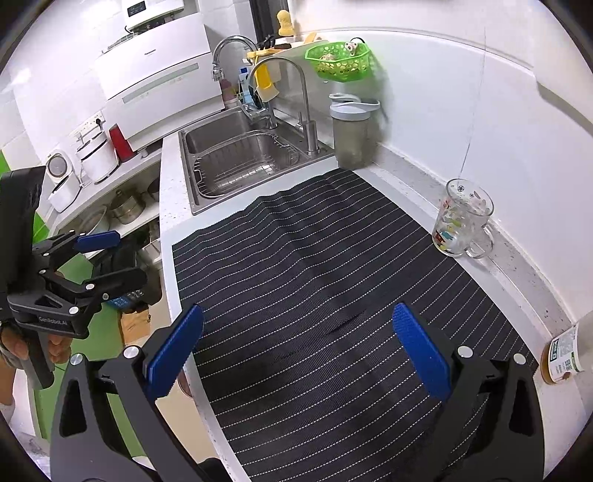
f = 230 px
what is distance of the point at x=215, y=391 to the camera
24.5 cm

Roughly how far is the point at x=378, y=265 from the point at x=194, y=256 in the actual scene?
32.8 cm

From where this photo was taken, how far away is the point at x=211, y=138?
99.7 cm

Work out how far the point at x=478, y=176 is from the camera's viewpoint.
27.9 cm

